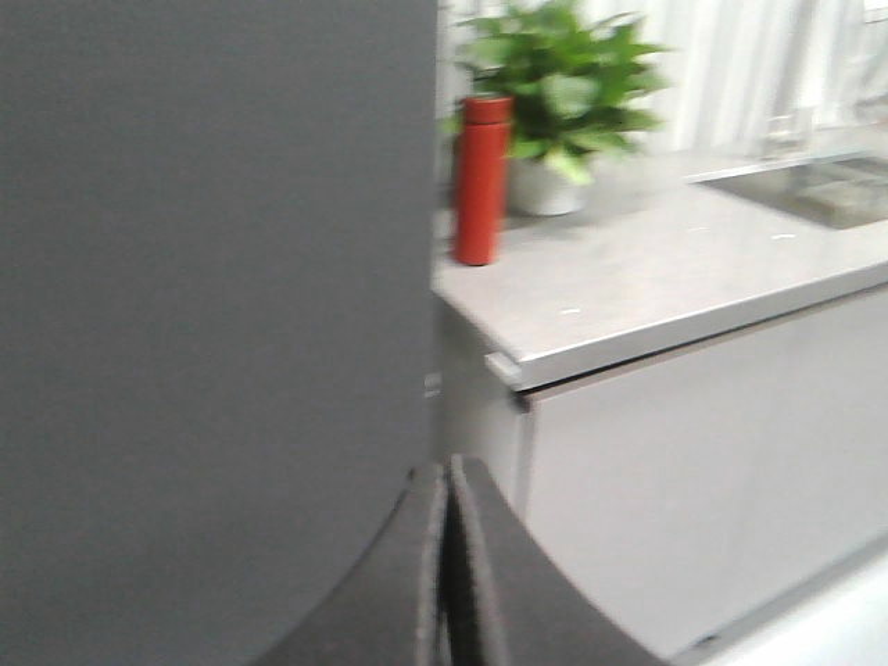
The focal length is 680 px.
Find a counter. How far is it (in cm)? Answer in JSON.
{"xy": [666, 276], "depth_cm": 96.6}
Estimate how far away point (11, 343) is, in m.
0.43
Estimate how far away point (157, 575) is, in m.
0.53
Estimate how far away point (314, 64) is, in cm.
44.4
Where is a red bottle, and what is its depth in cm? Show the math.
Position in the image: (482, 176)
Opposite edges: (474, 266), (486, 97)
Size in the image = √((486 − 474)² + (266 − 97)²) = 169 px
Physical size ≈ 23.8 cm
Distance from the camera = focal length × physical size / size in the image = 680 × 23.8 / 169 = 95.8 cm
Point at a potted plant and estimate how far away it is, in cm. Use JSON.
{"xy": [555, 83], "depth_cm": 96.9}
